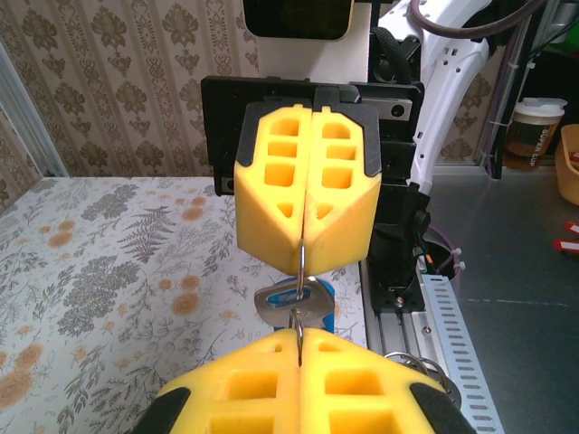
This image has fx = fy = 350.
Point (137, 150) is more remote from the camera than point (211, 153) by sixty-six centimetres.
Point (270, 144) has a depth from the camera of thirteen centimetres.
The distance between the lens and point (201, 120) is seventy-seven centimetres.
